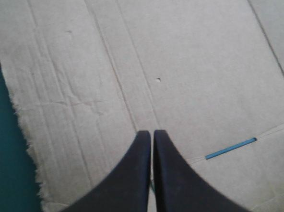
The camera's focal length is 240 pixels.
- The box at (192,54): how far in front of the fingers, along the direction the hand points in meters? No need to be exact.
- 0.16 meters
- How far to the left or right of where the gripper is pointing is the box at (192,54) in meters? No need to be exact.
- 0.05 meters right
- Is the box at (192,54) higher or lower than the gripper's aim point in the wrist camera, and by what distance in meters? No need to be exact.
- 0.01 meters up
